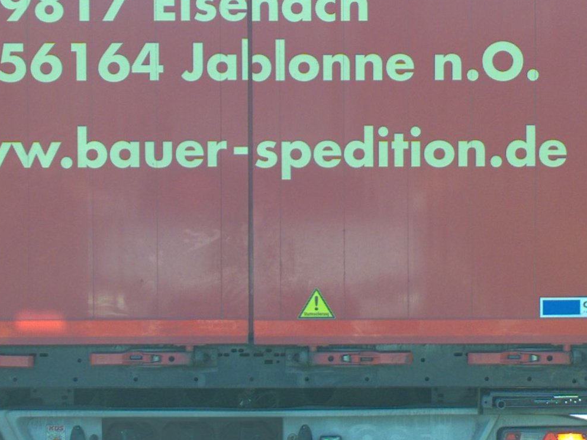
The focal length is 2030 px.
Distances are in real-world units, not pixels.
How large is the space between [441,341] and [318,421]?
7.21 ft

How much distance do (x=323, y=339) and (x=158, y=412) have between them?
2318 mm

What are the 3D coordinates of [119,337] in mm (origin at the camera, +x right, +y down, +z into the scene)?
(-542, 362, 6320)

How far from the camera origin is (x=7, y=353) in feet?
20.8

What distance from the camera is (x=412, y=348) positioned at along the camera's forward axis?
6.32 m

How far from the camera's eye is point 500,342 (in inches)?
249

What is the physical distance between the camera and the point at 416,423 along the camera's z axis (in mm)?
8450

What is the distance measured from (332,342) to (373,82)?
84cm

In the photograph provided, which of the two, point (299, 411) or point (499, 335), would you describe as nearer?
point (499, 335)

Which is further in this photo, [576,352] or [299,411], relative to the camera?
[299,411]

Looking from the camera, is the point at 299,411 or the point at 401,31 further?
the point at 299,411

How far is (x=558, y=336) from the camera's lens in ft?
20.7

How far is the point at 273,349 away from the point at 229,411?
226 centimetres

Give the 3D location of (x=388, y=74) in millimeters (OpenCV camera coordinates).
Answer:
(300, -456, 6385)

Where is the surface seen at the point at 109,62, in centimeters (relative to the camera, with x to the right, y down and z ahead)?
(-57, -49, 635)

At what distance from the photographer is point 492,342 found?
248 inches

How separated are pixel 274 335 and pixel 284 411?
7.48 ft

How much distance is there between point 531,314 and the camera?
6607mm

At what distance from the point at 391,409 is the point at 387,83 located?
2.39 meters

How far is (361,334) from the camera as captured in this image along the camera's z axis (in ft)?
20.7

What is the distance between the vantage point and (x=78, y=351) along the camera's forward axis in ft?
20.8
